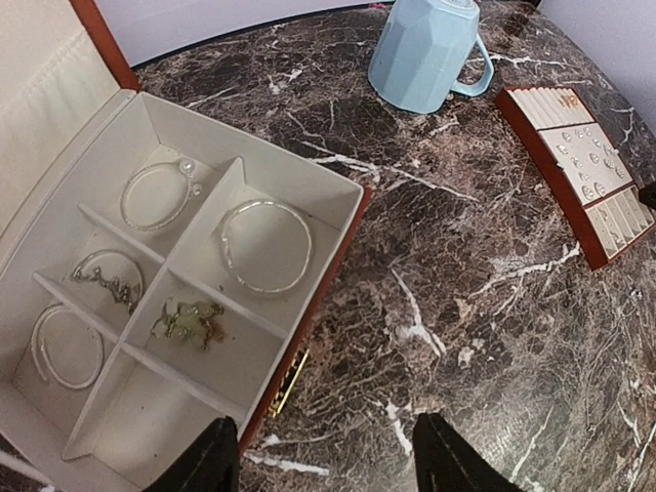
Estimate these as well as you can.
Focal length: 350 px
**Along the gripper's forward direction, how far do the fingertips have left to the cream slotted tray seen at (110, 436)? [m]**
0.049 metres more.

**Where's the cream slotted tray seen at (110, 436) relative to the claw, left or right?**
My answer: left.

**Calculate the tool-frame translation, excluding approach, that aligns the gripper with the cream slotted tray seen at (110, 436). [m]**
The gripper should go 0.138 metres left and 0.096 metres down.

